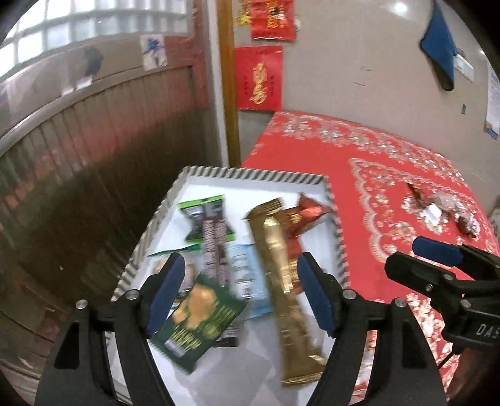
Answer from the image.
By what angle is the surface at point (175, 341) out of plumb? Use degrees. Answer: 69
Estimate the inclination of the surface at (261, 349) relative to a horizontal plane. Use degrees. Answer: 0
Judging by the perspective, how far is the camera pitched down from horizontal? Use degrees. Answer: 44
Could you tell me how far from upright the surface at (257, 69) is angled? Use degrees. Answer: 8
